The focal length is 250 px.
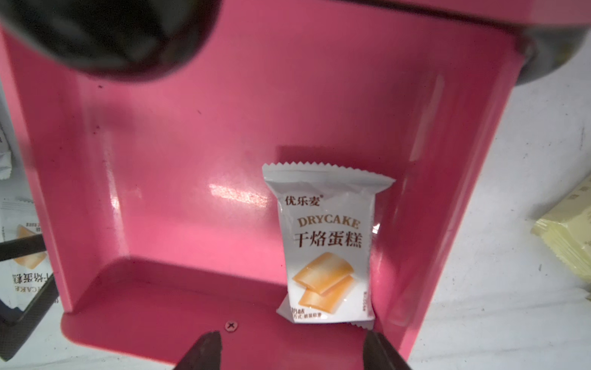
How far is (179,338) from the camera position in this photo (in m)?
0.141

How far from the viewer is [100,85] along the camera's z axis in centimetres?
13.7

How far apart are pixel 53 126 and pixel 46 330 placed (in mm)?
196

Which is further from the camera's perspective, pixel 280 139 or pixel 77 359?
pixel 77 359

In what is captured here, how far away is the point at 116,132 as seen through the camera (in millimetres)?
144

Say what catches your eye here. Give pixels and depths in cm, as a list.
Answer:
- pink drawer (237,190): 14.8 cm

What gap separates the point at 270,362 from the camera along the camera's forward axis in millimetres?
138

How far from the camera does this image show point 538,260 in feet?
0.586

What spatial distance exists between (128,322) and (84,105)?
11.6 cm

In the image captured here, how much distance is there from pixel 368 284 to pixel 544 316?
0.155m

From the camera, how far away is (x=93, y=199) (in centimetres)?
14.9

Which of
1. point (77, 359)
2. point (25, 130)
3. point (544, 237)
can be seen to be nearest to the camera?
point (25, 130)

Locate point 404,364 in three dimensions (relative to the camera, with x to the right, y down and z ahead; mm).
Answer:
(32, 49, 72)

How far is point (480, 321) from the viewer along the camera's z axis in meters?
0.186

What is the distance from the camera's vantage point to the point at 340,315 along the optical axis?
13.7 cm

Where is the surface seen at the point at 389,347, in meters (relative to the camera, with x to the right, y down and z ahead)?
(0.030, 0.049, 0.079)

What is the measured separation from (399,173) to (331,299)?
0.246 ft

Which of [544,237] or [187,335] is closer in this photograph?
[187,335]
